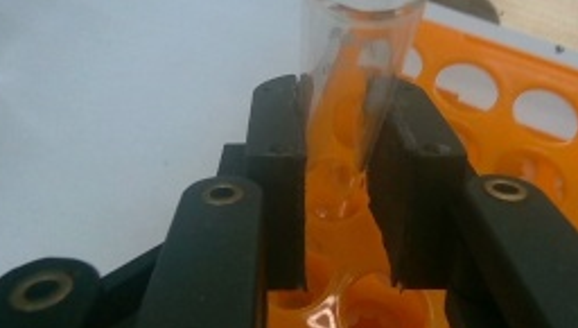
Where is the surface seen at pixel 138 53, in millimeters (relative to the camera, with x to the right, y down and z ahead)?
(-63, -47, 206)

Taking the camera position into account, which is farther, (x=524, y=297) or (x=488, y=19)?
(x=488, y=19)

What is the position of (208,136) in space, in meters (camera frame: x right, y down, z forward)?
(-0.030, -0.010, 0.187)

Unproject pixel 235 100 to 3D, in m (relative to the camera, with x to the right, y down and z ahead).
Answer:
(-0.021, -0.025, 0.194)

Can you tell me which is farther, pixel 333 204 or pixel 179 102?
pixel 179 102

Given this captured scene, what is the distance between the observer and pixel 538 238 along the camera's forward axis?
0.063 metres

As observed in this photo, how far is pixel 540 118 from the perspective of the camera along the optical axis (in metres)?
0.135

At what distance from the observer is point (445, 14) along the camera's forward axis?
0.704 feet

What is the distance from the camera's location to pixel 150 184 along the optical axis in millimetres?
178

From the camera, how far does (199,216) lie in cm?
6.9

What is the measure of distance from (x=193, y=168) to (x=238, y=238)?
0.120m

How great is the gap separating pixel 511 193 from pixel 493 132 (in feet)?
0.199

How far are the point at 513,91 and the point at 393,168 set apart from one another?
0.073 metres

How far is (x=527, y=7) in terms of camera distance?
242 millimetres

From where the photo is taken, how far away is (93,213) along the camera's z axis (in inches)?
6.82

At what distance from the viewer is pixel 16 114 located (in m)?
0.192

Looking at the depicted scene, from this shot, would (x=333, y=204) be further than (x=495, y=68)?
No

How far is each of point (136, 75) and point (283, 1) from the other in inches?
2.88

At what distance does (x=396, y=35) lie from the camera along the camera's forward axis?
2.59 inches

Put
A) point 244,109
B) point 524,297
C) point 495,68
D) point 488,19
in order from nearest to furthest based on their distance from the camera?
point 524,297 → point 495,68 → point 244,109 → point 488,19

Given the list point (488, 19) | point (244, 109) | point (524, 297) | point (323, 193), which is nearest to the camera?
point (524, 297)

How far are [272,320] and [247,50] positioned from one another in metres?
0.127

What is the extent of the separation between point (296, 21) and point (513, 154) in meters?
0.119
